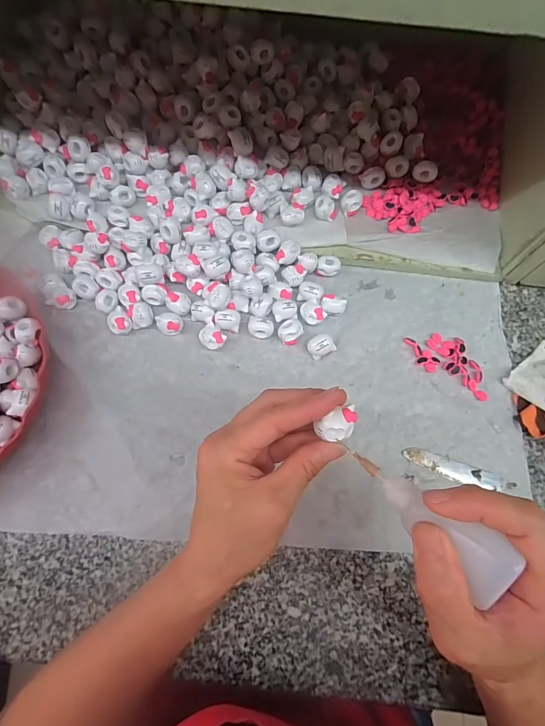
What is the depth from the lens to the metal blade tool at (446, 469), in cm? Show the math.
Edges: (401, 452), (502, 488)
Actual size parallel to the image plane ≈ 10.0 cm
Size in pixels = √((502 - 401)² + (488 - 452)²) = 107 px
Focal length ≈ 370 px
Depth = focal length × actual size / size in pixels = 370 × 10.0 / 107 = 34.6 cm
